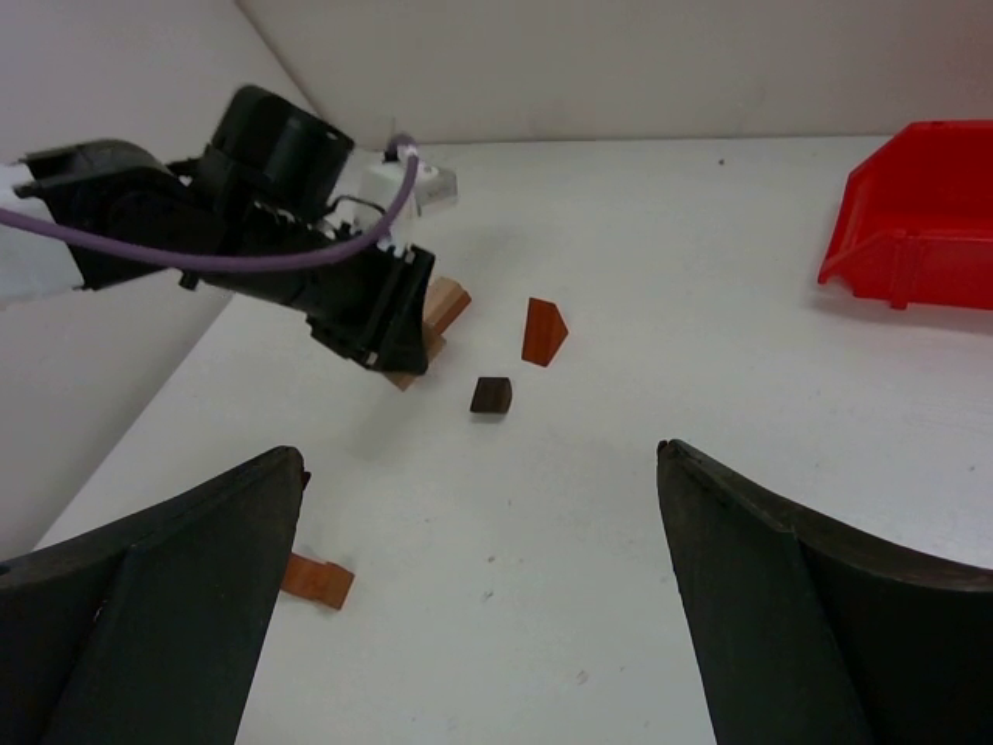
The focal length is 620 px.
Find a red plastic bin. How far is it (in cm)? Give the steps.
Position in the image: (923, 218)
Edges: (905, 128), (905, 308)
Size in pixels = 308 - 128 = 180 px
Physical size ≈ 13.7 cm
Distance from the camera = focal length * physical size / size in pixels = 620 * 13.7 / 180 = 47.2 cm
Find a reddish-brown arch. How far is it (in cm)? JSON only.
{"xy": [318, 582], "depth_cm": 49.5}
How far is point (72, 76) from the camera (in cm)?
65.3
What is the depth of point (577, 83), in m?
0.67
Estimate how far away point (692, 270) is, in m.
0.55
